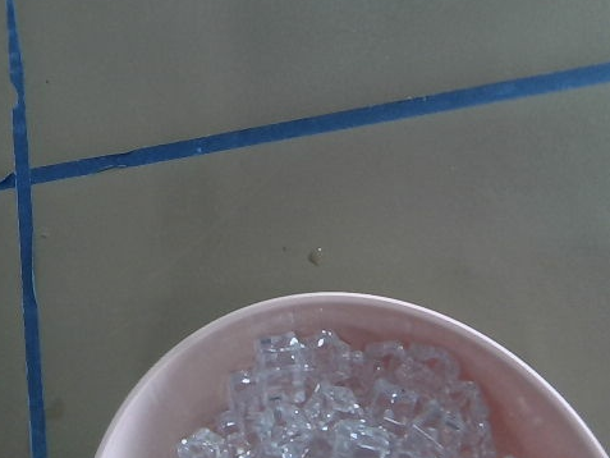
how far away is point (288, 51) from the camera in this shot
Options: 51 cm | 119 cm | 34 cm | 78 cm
34 cm
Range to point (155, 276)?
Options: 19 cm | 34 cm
34 cm
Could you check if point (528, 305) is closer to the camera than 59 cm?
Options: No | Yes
Yes
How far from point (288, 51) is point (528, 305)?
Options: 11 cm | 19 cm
19 cm
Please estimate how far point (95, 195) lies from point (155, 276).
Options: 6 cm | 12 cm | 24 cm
6 cm
